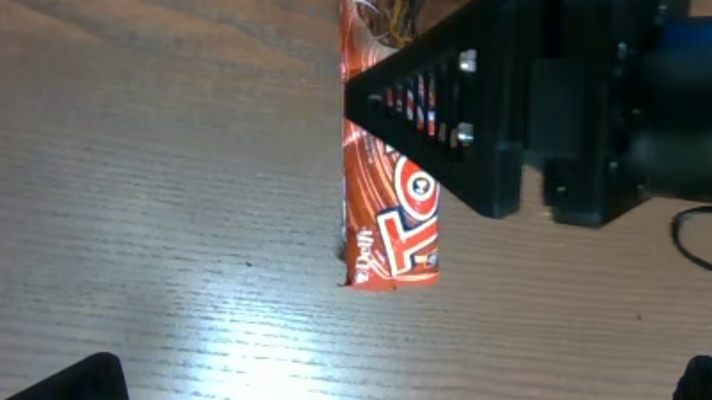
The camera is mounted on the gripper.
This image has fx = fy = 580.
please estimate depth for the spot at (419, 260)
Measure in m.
About 0.266m.

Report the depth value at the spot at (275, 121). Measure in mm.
About 262mm.

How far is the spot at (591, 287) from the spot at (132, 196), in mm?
About 236mm.

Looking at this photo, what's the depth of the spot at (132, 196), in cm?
About 26.4cm.

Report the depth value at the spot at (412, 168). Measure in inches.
About 9.9in.

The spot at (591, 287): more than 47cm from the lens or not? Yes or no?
No.

